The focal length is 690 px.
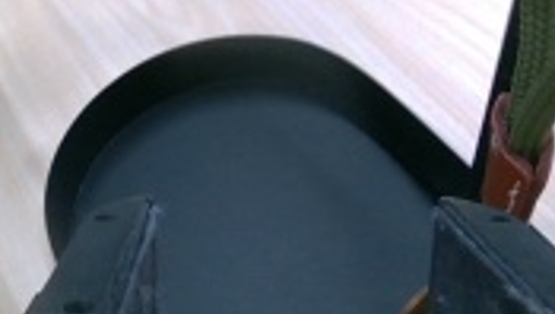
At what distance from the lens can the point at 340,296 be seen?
0.887 feet

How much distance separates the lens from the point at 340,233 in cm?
28.8

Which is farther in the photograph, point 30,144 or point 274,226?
point 30,144

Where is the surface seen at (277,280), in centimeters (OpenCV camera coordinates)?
(0.0, 5.0, 27.7)

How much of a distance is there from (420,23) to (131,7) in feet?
0.518

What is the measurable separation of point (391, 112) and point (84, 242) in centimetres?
22.5

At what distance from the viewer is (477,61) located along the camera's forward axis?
346 mm

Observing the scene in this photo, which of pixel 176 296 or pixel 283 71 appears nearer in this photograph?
pixel 176 296

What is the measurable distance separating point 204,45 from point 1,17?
14.6 cm

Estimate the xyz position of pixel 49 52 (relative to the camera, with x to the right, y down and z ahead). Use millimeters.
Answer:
(-124, -57, 372)

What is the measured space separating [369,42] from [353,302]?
0.148 meters

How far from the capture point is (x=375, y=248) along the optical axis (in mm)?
282

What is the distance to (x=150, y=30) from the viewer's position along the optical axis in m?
0.378

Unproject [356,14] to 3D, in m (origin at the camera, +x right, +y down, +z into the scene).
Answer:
(0.041, -0.075, 0.374)

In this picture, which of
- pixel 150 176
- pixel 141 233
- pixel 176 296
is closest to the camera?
pixel 141 233

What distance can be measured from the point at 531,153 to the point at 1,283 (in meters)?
0.227

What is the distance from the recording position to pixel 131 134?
0.329 meters

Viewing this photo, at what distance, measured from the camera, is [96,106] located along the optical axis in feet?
1.018

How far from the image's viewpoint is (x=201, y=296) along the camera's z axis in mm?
275

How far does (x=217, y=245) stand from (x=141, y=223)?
19.7 centimetres

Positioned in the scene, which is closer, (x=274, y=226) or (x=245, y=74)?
(x=274, y=226)

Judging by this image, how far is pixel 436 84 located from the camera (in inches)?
13.38

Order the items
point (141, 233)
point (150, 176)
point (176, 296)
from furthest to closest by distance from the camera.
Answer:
point (150, 176) → point (176, 296) → point (141, 233)
